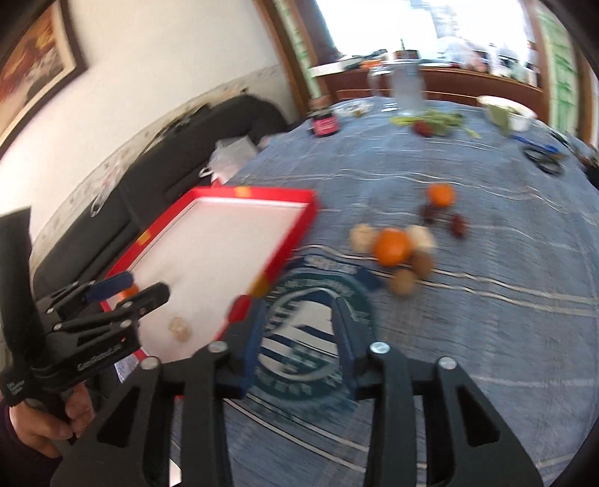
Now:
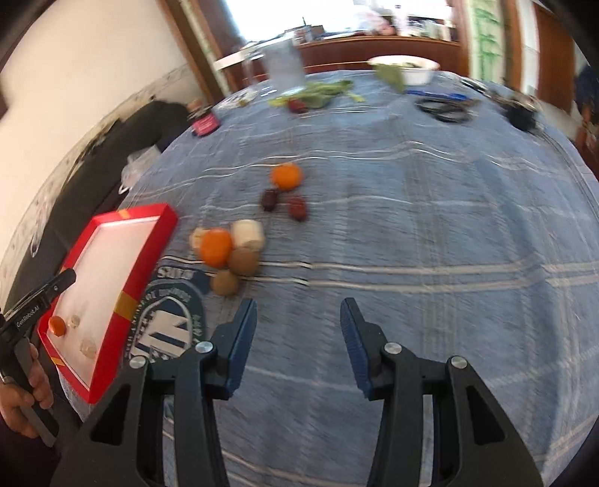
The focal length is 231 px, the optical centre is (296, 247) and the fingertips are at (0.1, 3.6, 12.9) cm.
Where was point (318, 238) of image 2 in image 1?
[477, 256]
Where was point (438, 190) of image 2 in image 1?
[550, 233]
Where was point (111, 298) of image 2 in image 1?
[234, 279]
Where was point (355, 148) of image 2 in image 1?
[486, 183]
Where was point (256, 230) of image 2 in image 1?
[429, 238]
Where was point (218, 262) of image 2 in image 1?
[395, 261]
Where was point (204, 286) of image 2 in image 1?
[370, 284]
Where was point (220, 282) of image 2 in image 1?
[403, 280]
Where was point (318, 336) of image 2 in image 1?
[484, 339]
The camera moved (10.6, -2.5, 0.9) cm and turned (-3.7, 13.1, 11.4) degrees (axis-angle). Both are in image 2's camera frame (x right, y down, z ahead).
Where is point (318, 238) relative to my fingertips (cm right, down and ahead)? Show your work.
Same point in image 1: (477, 256)
Lens distortion: too large to triangulate
Depth ≈ 19.1 cm
Right of the camera = (x - centre x) * depth / focal length = (318 - 296) * 19.1 / 231 = 1.8 cm
Down from the camera = (y - centre y) * depth / focal length = (238 - 247) * 19.1 / 231 = -0.7 cm
From the fingertips = (right, down, depth) - fingertips = (1.8, -0.7, 19.1) - (0.1, 3.6, 12.9) = (1.7, -4.3, 6.2) cm
Would closing now pinch that exact spot? no
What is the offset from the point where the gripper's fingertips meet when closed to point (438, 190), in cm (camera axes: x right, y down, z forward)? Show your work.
Same point in image 1: (550, 233)
Lens distortion: too large to triangulate
Depth ≈ 18.4 cm
Right of the camera ≈ 13.4 cm
Down from the camera ≈ -5.4 cm
From the fingertips = (right, down, depth) - fingertips = (13.4, -5.4, 18.4) - (0.1, 3.6, 12.9) = (13.3, -9.0, 5.5) cm
Would closing now pinch that exact spot? no
